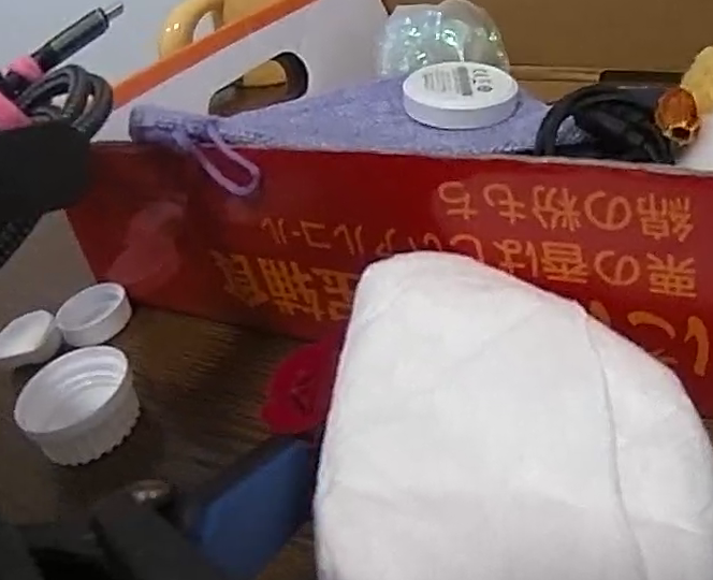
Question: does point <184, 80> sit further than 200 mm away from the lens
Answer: yep

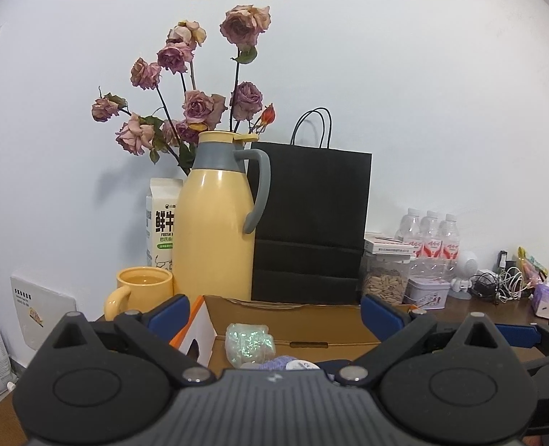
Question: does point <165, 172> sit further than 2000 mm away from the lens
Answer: nope

